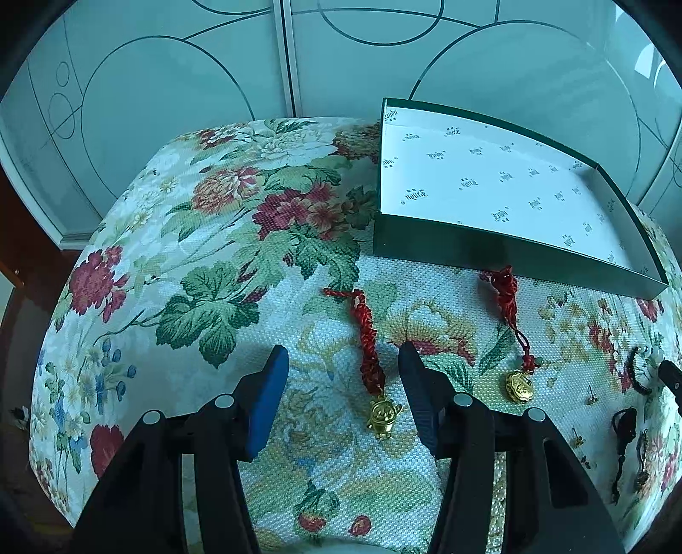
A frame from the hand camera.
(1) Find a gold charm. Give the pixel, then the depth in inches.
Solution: (371, 356), 4.9 inches
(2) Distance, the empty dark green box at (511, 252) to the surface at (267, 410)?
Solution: Approximately 5.9 inches.
